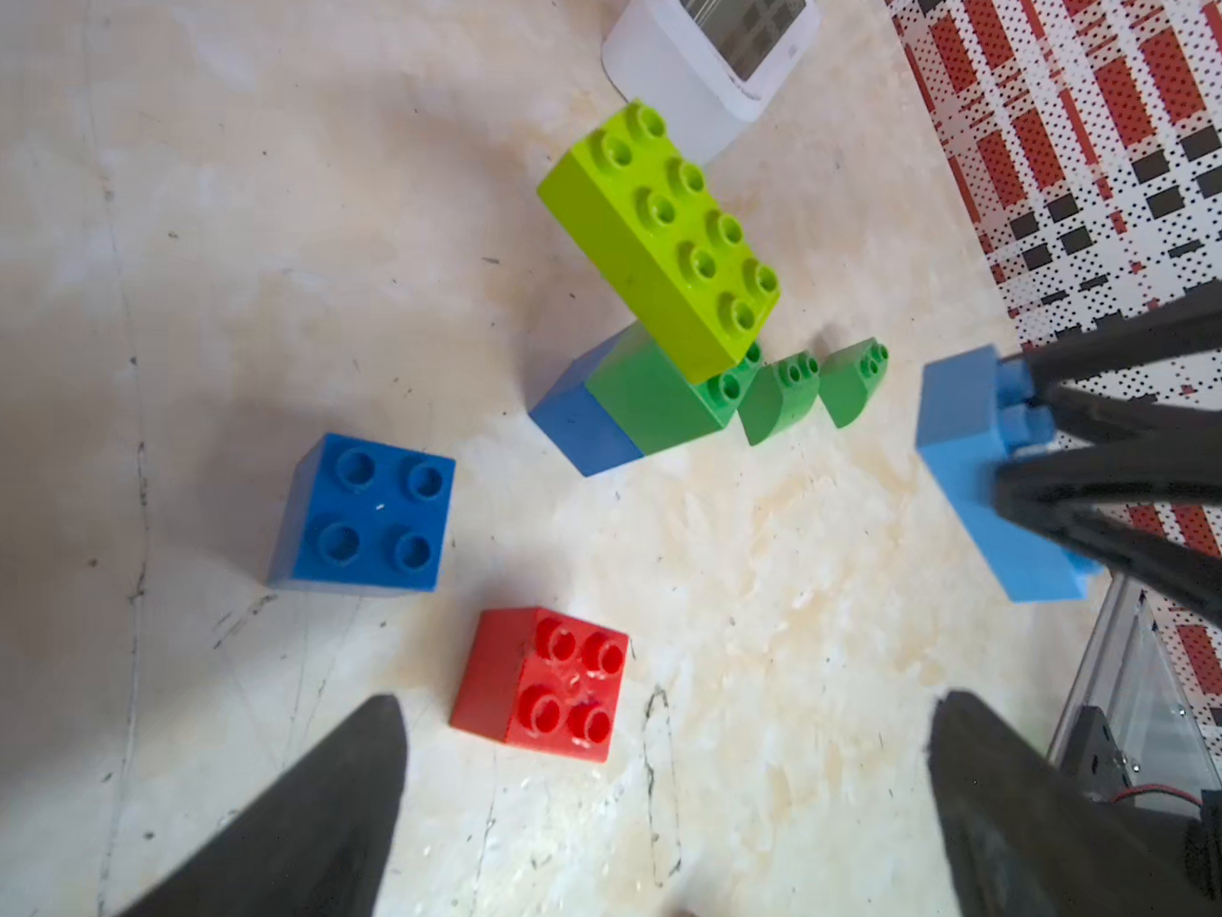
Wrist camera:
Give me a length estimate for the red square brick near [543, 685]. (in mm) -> 46 mm.
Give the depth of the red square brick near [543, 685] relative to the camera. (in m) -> 0.160 m.
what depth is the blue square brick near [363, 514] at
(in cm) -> 14.2 cm.
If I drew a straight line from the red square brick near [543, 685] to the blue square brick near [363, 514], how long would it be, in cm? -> 6.2 cm.
